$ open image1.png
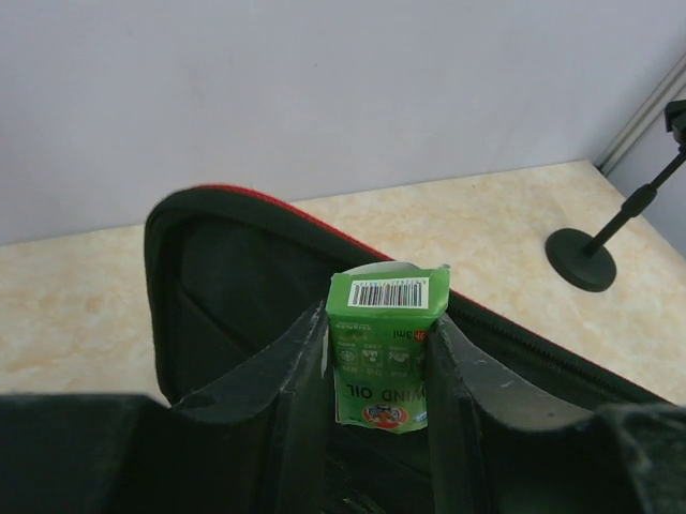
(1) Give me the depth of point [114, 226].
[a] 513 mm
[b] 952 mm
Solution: a
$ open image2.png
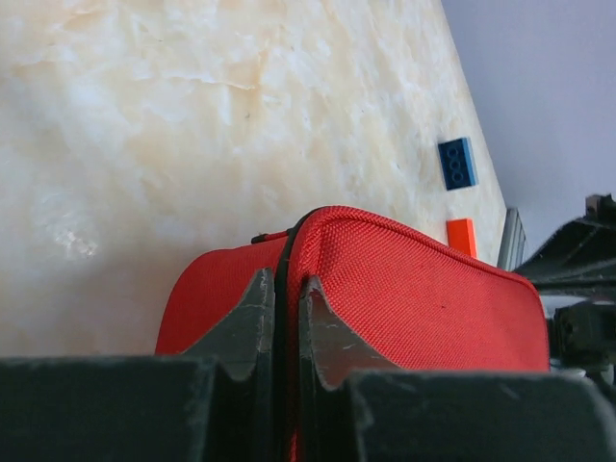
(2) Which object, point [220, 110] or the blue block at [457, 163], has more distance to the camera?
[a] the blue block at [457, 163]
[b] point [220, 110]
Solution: a
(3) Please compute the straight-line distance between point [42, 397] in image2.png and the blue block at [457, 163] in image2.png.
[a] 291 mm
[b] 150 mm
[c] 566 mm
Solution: c
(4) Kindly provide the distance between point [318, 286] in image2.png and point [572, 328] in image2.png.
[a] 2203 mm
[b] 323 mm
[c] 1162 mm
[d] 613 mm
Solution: d
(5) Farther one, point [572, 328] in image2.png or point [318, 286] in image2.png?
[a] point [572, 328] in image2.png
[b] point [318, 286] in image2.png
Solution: a
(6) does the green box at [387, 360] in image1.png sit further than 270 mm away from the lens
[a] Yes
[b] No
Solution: b
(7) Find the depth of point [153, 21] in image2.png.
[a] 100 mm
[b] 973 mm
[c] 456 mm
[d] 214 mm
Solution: d
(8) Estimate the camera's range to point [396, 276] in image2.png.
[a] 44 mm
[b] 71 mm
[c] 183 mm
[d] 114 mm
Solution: c
